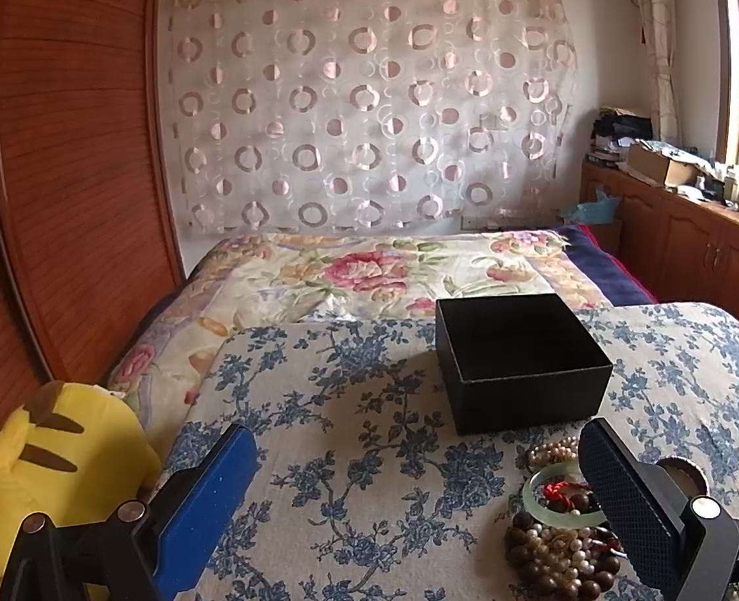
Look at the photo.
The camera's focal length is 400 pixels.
Query: Camera-wise, point <461, 456> or point <647, 139>, which is closer?
Result: Point <461, 456>.
Query: Point <461, 456> is how far from point <494, 30>?
Result: 2223 mm.
Query: Point <679, 363> is how far from the camera?
Result: 338 mm.
Query: What's the distance to point <351, 303> from the camera position?
Result: 1109 mm.
Query: depth from camera for point <494, 30>
Result: 1735 mm.
Query: Find the distance between point <141, 55> and point <679, 363>.
Result: 1480 mm.
Query: From where this photo was taken, how far away is point <141, 55>?
Result: 934 mm.
Query: What's the range from the camera to point <477, 64>?
Result: 1833 mm.
